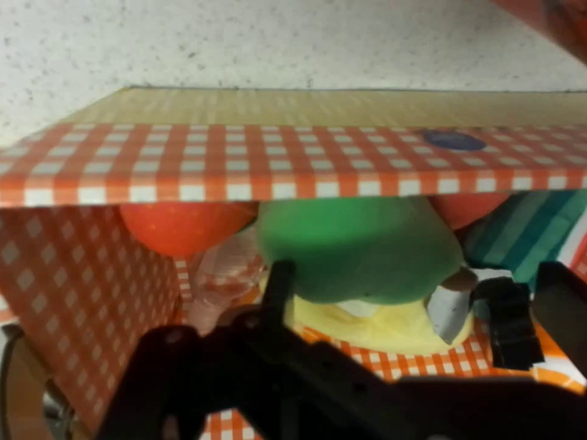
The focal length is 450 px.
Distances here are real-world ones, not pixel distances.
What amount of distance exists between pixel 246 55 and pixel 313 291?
9.8 cm

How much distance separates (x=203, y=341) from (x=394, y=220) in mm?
76

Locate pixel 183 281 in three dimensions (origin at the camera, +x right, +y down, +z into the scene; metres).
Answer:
(-0.062, 0.035, 0.260)

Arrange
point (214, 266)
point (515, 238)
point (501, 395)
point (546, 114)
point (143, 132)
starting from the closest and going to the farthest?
1. point (501, 395)
2. point (143, 132)
3. point (546, 114)
4. point (515, 238)
5. point (214, 266)

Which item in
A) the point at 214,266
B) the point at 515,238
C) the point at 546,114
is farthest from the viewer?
the point at 214,266

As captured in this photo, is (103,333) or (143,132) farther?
(103,333)

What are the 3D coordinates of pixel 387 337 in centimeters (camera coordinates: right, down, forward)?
(4.7, 5.8, 22.0)

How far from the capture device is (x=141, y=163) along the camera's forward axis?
0.365ft

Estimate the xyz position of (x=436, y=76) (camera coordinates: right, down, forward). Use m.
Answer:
(0.064, -0.064, 0.197)

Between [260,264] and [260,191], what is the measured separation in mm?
128

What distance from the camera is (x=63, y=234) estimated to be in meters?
0.15

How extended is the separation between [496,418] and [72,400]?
14.3 cm

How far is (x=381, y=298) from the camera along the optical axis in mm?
171

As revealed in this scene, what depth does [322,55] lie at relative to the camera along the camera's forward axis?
185mm

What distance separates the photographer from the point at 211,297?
248 millimetres

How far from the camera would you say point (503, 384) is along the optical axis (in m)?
0.09

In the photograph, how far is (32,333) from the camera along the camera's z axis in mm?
139

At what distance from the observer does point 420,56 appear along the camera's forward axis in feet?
0.62

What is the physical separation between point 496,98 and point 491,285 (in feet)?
0.28

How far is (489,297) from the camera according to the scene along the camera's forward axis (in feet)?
0.67

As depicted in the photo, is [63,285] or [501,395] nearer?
[501,395]

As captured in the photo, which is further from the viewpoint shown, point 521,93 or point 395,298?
point 521,93

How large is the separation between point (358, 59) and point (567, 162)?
0.325 ft
